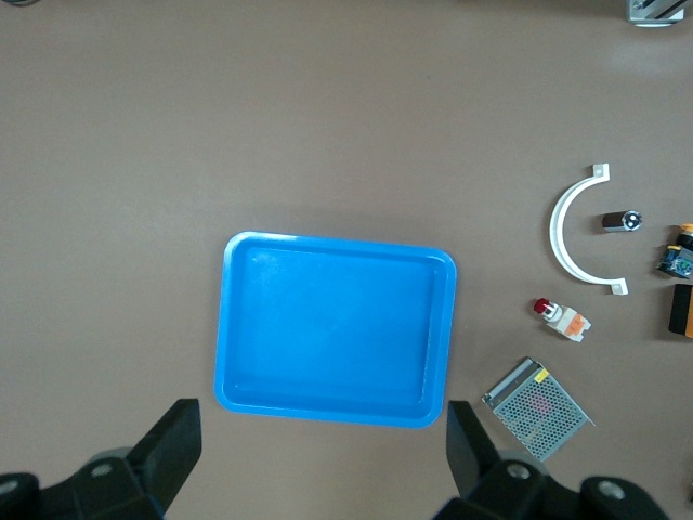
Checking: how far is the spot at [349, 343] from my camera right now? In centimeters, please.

63.2 centimeters

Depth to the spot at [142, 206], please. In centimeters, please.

61.7 centimeters

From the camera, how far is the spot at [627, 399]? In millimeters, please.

650 millimeters

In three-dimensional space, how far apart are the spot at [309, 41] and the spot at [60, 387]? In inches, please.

25.0 inches

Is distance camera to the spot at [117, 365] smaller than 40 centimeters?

no

